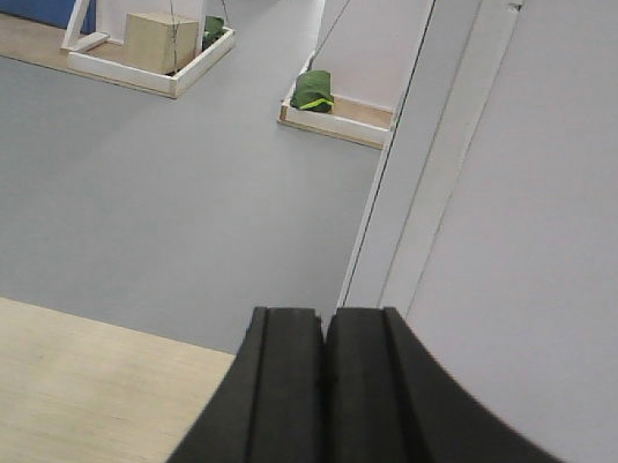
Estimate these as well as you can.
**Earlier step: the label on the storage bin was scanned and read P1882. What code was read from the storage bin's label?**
The storage bin's label read P1882.

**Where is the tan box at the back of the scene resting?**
The tan box is in a shallow wooden tray with a white rim.

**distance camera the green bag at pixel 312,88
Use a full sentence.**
Relative to the camera, the green bag at pixel 312,88 sits at a depth of 9 feet.

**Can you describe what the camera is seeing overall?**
The view looks across a plain grey surface with a pale wooden-looking surface in front of it and a large white panel on the right. Wooden trays with pale rims sit at the far side, holding a cardboard-coloured box and dark green bundles. Dark gripper fingers reach in from the bottom edge.

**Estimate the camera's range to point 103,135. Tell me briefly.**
The depth of point 103,135 is 7 feet.

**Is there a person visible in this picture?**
No, nobody is visible.

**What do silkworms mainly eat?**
Mulberry leaves.

